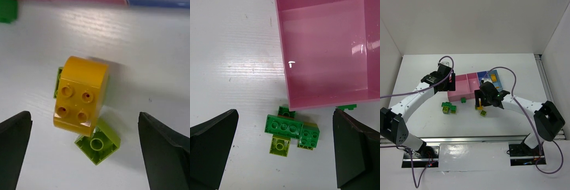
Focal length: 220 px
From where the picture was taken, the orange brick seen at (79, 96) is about 16.2 cm away.
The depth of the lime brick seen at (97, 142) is 21.3 cm.
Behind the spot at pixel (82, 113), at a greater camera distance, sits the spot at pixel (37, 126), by 7.5 cm.
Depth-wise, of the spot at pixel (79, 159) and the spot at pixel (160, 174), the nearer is the spot at pixel (160, 174).
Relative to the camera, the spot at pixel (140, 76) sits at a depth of 20.5 cm.
